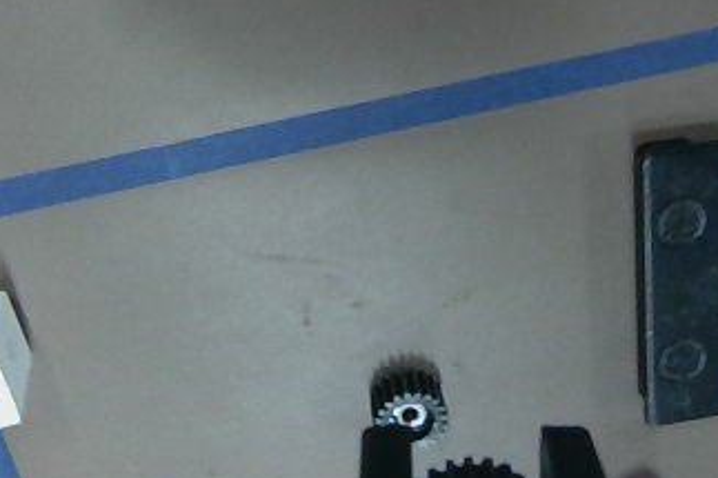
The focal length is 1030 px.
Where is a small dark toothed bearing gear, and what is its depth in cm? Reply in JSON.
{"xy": [405, 394], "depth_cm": 28.9}
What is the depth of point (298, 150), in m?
0.270
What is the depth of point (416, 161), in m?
0.276
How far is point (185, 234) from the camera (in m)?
0.274
